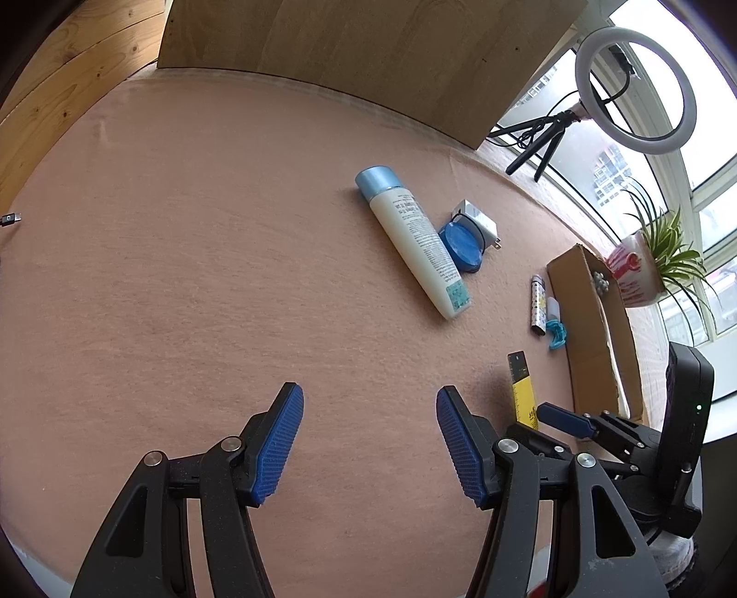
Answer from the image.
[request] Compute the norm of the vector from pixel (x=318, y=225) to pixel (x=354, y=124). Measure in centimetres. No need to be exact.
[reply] 18 cm.
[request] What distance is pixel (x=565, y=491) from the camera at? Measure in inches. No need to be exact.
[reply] 2 in.
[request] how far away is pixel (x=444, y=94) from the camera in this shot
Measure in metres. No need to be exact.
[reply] 0.33 m.
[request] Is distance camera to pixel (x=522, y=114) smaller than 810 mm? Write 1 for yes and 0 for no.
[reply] 1
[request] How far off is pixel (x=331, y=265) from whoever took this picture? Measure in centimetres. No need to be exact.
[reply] 20 cm.
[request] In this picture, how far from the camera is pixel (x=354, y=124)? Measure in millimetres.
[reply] 288 mm.
